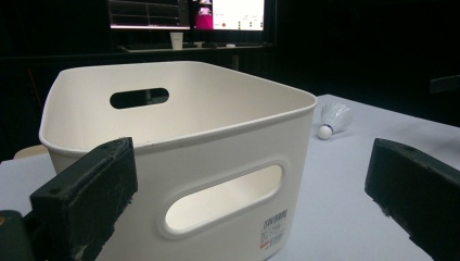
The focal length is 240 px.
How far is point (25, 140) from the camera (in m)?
1.212
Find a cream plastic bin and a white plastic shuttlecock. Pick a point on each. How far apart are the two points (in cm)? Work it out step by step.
Cream plastic bin: pixel (219, 133), depth ≈ 12.2 cm
White plastic shuttlecock: pixel (335, 113), depth ≈ 47.0 cm
Offset in the image plane ≈ 21.9 cm
Depth offset = 47.0 − 12.2 = 34.8 cm
Straight-line distance = √(offset in the image plane² + depth offset²) = √(21.9² + 34.8²) = 41.1 cm
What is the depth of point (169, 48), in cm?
157.5
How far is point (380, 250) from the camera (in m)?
0.233
